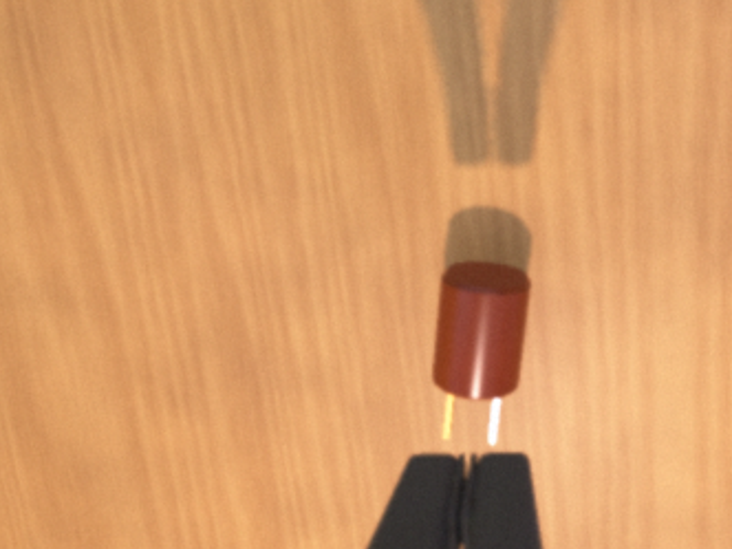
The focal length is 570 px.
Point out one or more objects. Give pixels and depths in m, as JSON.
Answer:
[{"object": "charger", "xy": [479, 334], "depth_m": 0.142}]

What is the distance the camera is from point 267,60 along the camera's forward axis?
0.547 feet

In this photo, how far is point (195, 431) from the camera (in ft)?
0.68

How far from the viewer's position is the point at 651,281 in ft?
0.49

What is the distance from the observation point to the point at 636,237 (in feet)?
0.49

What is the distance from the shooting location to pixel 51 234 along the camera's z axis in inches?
7.88
